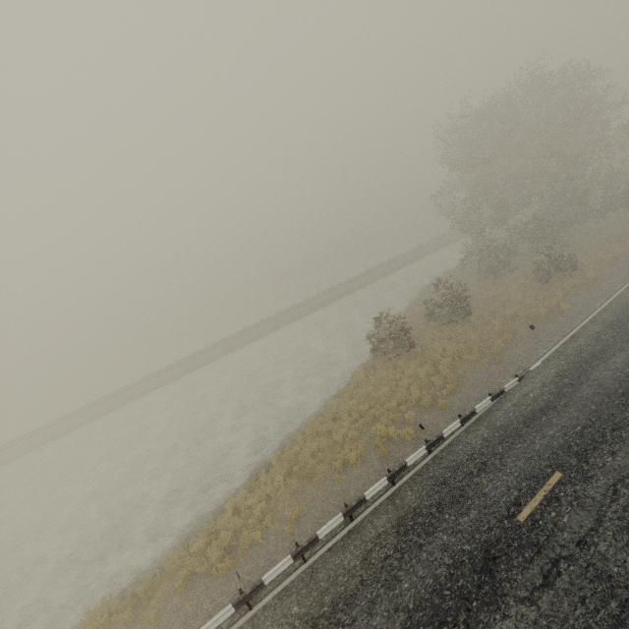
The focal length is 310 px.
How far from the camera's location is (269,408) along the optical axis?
22.1 m

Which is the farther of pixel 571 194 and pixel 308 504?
pixel 571 194

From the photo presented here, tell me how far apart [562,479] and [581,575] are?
2.80m

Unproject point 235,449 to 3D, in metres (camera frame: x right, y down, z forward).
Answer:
(-4.75, 8.11, 18.88)

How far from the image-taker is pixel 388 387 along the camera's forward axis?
17672 mm

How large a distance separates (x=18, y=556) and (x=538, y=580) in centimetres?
2448

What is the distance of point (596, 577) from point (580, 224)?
34.7 metres

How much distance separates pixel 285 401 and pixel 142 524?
10.2 meters

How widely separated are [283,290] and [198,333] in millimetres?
19537

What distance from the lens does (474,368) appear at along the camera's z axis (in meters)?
17.1

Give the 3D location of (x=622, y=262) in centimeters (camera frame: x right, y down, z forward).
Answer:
(2192, -367, 2238)

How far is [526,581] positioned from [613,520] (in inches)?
116

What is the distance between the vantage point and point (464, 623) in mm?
7457

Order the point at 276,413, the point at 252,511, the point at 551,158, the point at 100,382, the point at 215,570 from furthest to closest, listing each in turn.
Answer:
the point at 100,382
the point at 551,158
the point at 276,413
the point at 252,511
the point at 215,570

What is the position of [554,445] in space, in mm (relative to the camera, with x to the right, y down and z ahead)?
(8297, 4530, 10859)

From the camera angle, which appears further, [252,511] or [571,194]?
[571,194]

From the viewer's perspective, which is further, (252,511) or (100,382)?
(100,382)

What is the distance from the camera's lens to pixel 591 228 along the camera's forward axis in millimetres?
31500

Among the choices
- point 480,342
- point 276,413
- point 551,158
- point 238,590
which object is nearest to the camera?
point 238,590

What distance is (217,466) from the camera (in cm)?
1795

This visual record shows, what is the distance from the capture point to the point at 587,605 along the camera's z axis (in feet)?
23.1
